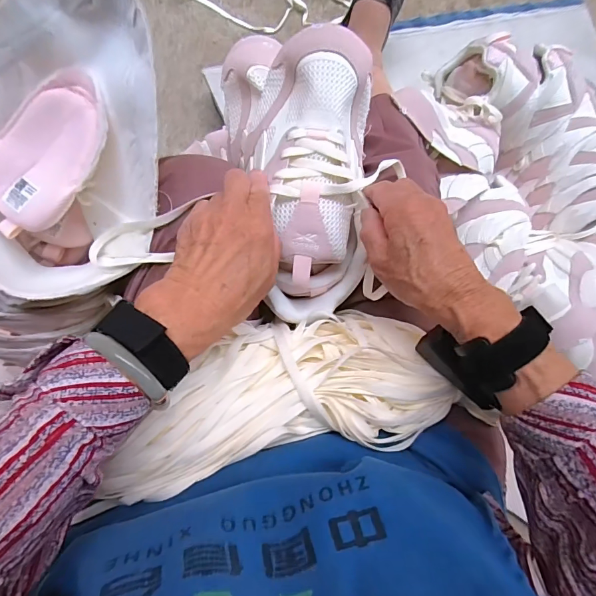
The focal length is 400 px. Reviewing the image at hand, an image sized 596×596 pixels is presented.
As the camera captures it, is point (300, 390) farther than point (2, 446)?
Yes

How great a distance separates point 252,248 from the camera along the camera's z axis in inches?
10.94

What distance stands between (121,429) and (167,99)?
2.233 ft

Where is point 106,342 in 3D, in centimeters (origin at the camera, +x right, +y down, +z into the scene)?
(-11.3, 2.6, 23.5)

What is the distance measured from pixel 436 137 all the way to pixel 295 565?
509 mm

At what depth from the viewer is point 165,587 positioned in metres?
0.187

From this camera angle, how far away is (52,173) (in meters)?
0.316

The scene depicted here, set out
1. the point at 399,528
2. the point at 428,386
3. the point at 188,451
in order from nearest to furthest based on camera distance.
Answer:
the point at 399,528, the point at 188,451, the point at 428,386

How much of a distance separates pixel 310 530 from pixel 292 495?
2.3cm

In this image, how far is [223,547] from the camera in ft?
0.688

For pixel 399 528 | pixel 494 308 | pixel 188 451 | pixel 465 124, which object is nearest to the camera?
pixel 399 528

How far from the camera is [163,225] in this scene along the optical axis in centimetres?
32.9

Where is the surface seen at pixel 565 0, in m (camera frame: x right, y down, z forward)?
(0.534, -0.593, 0.792)

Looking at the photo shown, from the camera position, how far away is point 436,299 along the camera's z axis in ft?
0.870

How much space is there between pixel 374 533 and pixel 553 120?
0.647m

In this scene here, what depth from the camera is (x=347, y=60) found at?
1.050ft

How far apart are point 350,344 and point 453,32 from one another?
2.410 ft

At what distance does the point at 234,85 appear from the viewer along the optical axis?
387 mm

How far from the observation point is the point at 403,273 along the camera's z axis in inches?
10.83

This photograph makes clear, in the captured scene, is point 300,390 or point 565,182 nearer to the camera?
point 300,390

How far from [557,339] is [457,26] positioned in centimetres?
62.3

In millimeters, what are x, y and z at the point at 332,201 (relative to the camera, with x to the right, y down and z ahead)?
(29, -81, 332)
